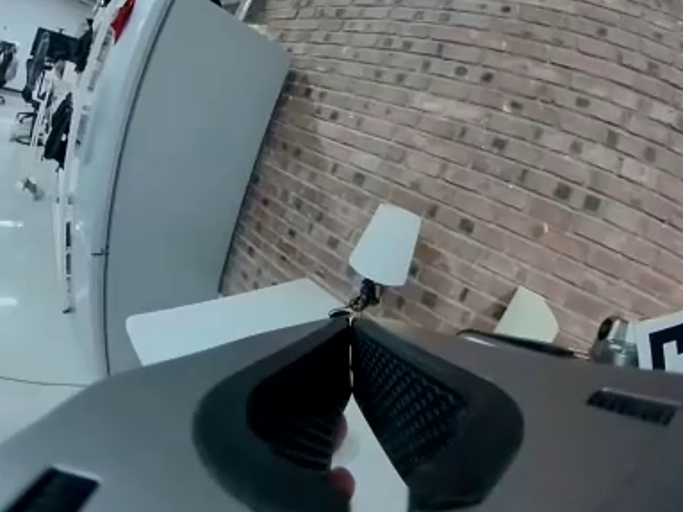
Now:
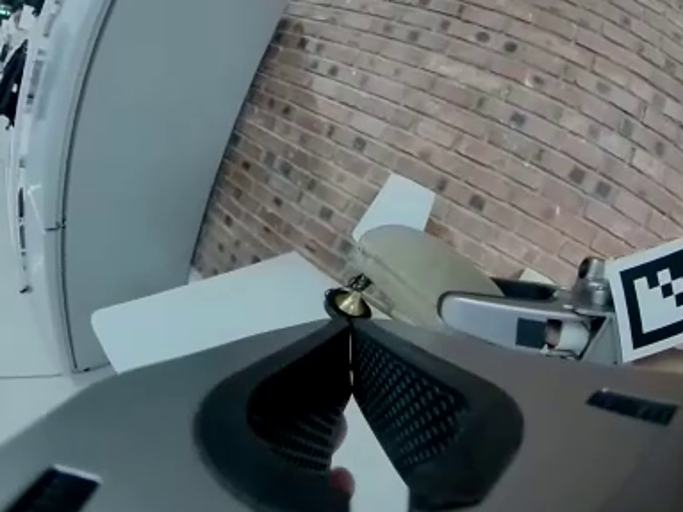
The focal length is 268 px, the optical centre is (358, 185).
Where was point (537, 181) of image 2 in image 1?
[523, 201]
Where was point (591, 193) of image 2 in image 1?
[579, 208]
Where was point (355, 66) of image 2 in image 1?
[352, 110]
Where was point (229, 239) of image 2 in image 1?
[251, 268]
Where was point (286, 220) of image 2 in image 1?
[299, 249]
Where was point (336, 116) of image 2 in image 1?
[338, 155]
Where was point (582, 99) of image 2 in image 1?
[561, 116]
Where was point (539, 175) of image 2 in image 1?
[524, 195]
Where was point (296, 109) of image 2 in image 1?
[305, 151]
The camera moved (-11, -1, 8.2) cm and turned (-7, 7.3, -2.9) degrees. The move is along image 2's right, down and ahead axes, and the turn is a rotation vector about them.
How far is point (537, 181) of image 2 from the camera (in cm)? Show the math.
Match in image 1: (523, 201)
Lens distortion: too large to triangulate
Depth ≈ 61.1 cm
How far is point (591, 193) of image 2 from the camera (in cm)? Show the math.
Match in image 1: (579, 208)
Lens distortion: too large to triangulate
Depth ≈ 55.8 cm
